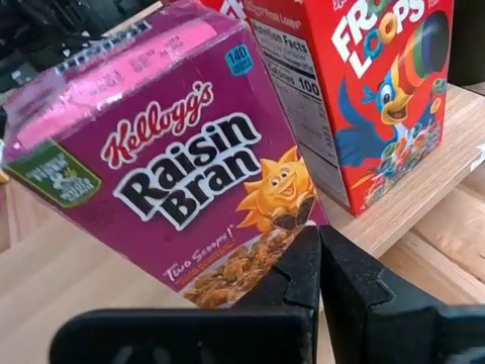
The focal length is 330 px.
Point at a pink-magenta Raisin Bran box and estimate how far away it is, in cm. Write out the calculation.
Pixel: (150, 142)
Endpoints: (74, 222), (282, 110)
Size in pixels = √((282 − 74)² + (222 − 110)²) = 236 px
Actual size ≈ 7.0 cm
Depth = focal length × actual size / size in pixels = 330 × 7.0 / 236 = 9.8 cm
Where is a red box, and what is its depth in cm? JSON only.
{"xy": [357, 52], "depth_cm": 11.6}
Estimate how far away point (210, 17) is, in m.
0.091
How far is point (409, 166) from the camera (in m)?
0.185
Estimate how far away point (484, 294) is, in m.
0.180
